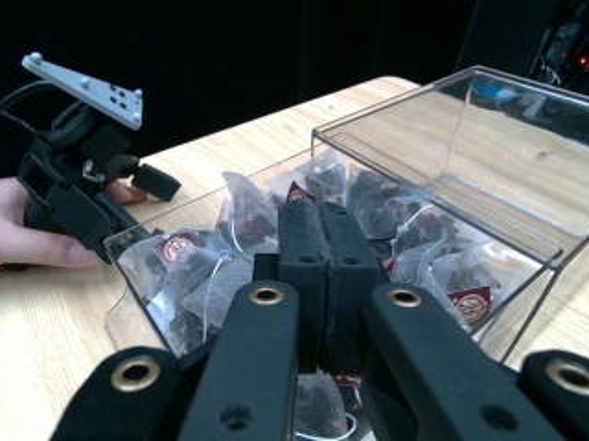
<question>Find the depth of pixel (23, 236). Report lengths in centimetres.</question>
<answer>27.2</answer>
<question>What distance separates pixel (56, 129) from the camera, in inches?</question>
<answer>10.5</answer>
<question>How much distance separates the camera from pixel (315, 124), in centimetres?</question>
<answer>50.7</answer>
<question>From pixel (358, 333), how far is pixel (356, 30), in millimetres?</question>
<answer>1480</answer>
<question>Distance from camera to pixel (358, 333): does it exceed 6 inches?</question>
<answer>No.</answer>
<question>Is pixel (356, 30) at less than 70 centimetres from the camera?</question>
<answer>No.</answer>
